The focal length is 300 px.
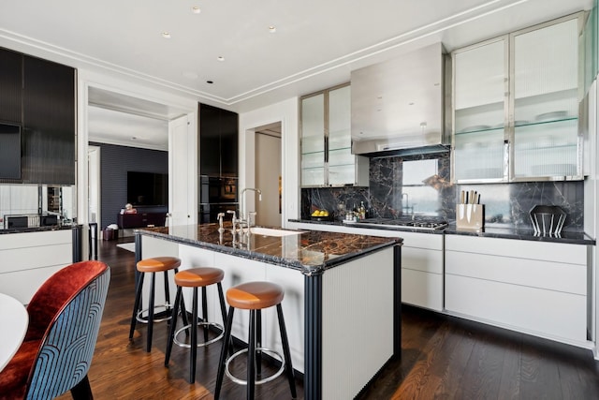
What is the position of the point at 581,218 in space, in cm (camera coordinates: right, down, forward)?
(252, 17, 265)

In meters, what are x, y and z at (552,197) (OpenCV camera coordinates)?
(2.38, -0.03, 2.79)

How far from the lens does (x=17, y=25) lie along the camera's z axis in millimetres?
2707

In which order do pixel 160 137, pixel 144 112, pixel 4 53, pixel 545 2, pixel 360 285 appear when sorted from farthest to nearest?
pixel 160 137
pixel 144 112
pixel 4 53
pixel 545 2
pixel 360 285

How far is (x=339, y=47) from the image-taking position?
122 inches

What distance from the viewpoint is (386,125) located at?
333 centimetres

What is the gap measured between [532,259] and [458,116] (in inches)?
59.2

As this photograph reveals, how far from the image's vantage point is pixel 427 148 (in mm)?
3305

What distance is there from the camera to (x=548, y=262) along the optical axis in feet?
7.82

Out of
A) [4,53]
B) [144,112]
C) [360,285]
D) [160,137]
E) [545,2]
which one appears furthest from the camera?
[160,137]

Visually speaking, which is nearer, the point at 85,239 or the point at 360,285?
the point at 360,285

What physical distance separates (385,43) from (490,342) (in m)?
2.88

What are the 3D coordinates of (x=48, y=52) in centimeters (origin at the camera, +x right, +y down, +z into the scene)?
(-267, -156, 315)

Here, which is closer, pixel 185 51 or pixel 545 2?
pixel 545 2

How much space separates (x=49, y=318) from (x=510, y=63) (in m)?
3.93

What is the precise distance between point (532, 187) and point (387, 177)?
1.50 metres

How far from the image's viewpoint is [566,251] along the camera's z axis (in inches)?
91.1

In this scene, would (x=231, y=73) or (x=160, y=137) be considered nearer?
(x=231, y=73)

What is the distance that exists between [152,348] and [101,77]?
129 inches

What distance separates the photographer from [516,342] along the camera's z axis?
2434 millimetres

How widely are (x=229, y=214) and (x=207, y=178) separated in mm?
760

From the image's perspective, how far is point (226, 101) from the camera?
481 cm

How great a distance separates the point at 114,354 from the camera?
7.41ft
